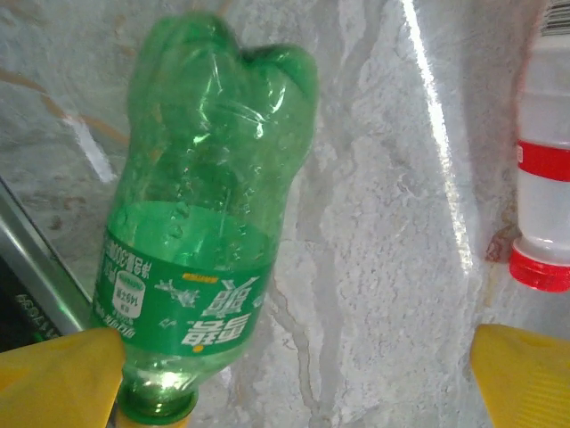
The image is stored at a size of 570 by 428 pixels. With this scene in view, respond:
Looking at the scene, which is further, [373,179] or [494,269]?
[494,269]

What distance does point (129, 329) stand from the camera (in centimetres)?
11.0

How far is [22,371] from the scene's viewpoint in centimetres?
6.9

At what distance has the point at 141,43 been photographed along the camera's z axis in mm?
136

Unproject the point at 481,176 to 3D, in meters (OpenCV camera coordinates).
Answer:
(0.099, -0.020, 0.179)

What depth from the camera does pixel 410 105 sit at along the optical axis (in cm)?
16.2

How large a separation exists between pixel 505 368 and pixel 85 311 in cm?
17.0

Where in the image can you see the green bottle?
(206,232)

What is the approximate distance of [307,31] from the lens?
0.475ft

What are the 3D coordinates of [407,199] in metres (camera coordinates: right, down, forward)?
(0.059, -0.008, 0.176)

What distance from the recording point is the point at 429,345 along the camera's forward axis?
0.680 feet

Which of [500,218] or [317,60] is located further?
[500,218]

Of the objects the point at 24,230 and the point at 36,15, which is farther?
the point at 24,230

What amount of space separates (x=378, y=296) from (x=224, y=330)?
103mm

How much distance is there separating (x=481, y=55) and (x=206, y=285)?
158 mm

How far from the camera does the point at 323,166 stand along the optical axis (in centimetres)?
16.3

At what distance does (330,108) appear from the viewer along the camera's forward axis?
156 mm

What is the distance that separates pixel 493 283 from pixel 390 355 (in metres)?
0.073
